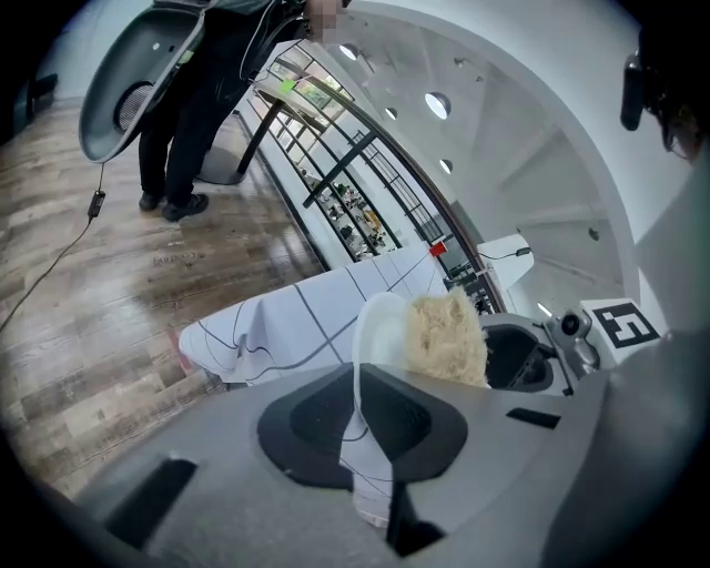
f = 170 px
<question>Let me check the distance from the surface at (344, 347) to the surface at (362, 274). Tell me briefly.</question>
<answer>About 9.4 cm.</answer>
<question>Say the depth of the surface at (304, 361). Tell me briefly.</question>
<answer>9.8 cm.</answer>
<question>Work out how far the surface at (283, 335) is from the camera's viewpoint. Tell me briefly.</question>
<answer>Depth: 9.7 cm.</answer>
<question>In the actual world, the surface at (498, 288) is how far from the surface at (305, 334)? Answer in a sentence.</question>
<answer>I'd say 73.9 cm.</answer>
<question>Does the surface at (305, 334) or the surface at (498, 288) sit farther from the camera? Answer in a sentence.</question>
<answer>The surface at (498, 288) lies farther out.</answer>
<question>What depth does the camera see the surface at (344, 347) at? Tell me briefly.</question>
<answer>About 12.4 cm from the camera.</answer>
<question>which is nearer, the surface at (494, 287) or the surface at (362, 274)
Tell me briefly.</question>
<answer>The surface at (362, 274), I think.</answer>
